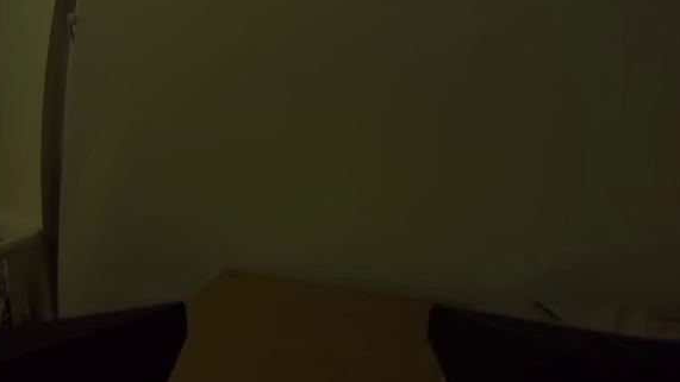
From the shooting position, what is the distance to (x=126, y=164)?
2.033 feet

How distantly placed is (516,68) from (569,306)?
38.1 centimetres

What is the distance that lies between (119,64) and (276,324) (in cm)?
49.6

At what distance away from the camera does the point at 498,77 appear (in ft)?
1.803

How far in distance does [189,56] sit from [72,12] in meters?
0.296

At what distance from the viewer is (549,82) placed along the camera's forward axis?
542mm

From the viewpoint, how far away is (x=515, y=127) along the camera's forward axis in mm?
556

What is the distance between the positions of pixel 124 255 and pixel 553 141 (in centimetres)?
72.1

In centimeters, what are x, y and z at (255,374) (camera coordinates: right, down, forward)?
(-7.5, 16.7, 34.2)

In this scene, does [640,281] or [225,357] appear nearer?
[225,357]

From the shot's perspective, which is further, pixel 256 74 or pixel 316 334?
pixel 256 74

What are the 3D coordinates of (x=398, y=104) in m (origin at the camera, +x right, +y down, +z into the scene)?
(0.083, -0.122, 0.568)

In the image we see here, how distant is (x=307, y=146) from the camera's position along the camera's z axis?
587 millimetres

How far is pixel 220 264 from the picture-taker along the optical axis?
0.623m

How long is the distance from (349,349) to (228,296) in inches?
7.22

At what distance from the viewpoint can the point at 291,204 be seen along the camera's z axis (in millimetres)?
600

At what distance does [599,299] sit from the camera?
0.569 meters

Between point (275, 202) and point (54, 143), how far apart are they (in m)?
0.467

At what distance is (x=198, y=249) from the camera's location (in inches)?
24.56

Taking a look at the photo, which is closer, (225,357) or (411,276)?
(225,357)

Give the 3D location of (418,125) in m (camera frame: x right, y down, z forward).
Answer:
(0.111, -0.092, 0.569)
